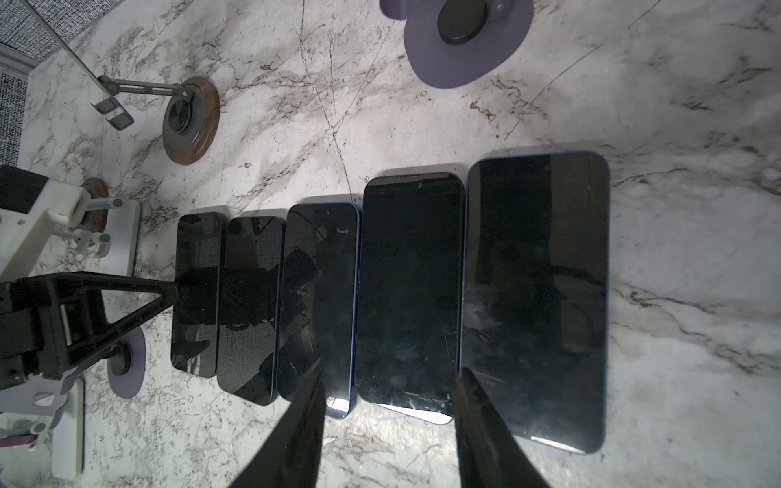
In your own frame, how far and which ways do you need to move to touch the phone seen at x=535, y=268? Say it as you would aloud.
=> Right: eighty-eight millimetres, up: four millimetres, forward: sixty-four millimetres.
